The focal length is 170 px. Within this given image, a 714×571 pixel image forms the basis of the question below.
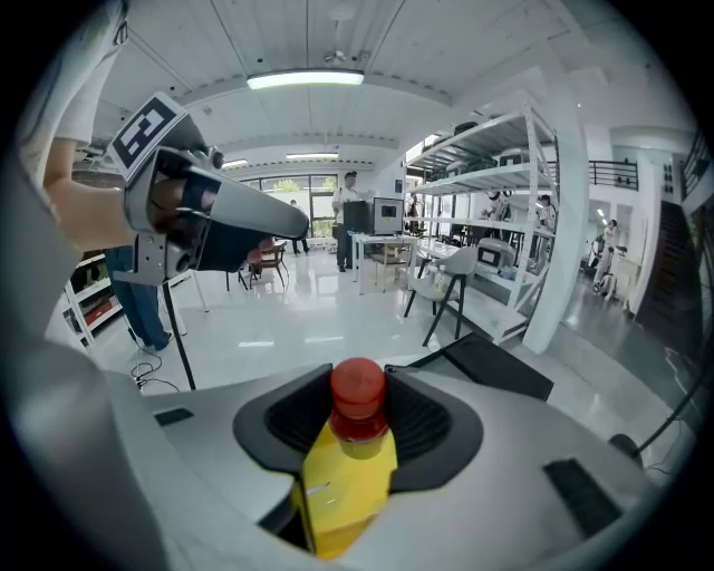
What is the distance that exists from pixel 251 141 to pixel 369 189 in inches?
143.70

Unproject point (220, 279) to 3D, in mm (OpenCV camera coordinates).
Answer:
(-2781, -46, 2852)

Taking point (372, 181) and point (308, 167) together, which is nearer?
point (308, 167)

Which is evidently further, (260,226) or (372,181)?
(372,181)

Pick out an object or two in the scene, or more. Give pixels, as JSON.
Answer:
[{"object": "small bottle", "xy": [358, 399]}]

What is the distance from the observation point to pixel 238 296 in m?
2.248

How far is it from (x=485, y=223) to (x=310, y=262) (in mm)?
3547

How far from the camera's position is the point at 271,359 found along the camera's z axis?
4.066 ft

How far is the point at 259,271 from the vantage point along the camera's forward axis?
2.953 metres

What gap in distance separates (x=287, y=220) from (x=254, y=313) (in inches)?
84.59

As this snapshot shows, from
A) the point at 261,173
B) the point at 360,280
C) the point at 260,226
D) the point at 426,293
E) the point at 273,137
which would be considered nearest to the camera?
the point at 260,226

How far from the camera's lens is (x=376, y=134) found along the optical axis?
296.1 cm

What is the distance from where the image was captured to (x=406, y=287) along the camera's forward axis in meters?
2.525

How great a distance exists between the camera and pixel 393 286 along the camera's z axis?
256.2 centimetres

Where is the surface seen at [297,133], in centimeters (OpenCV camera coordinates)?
(-127.3, -315.2, 275.2)

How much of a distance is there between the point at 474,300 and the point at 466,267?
0.641 metres

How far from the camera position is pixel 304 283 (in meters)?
2.720

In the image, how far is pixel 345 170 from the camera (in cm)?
459.4
